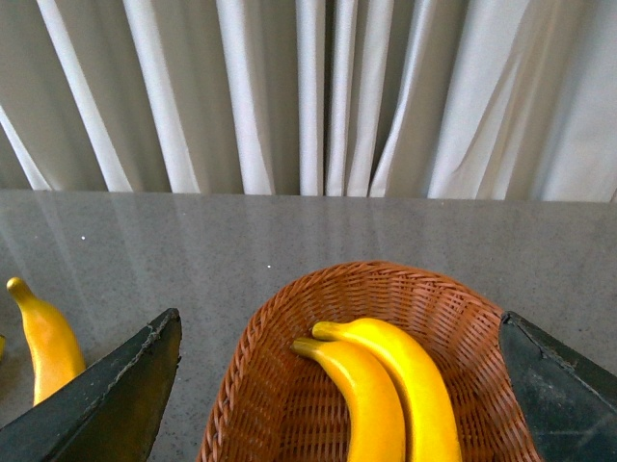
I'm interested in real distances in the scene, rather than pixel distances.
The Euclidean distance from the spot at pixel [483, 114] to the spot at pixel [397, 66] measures 13.7 cm.
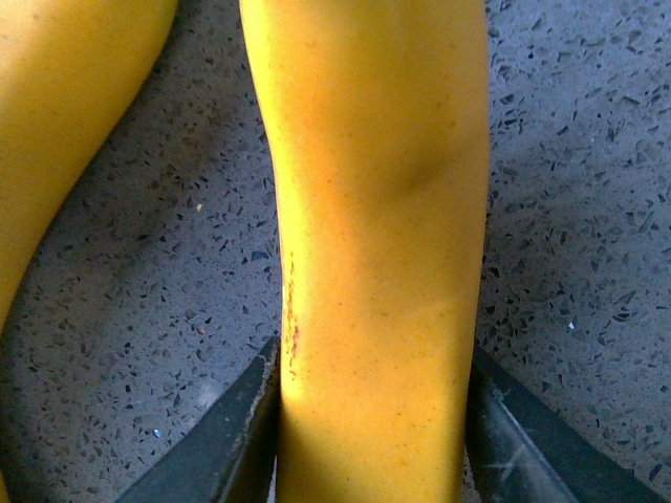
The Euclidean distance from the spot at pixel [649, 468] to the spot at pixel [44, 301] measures 16.1 cm.
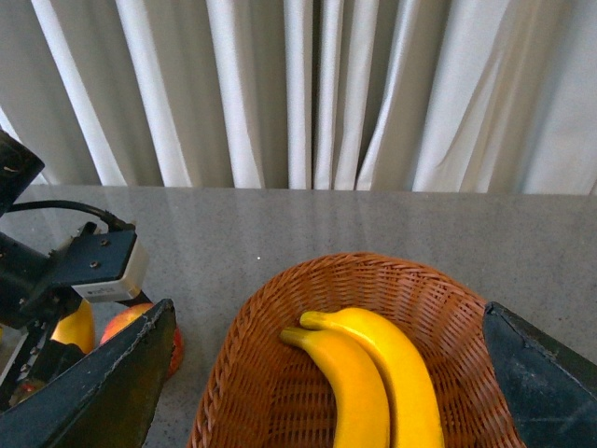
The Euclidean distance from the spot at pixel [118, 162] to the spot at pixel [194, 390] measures 47.4 cm.
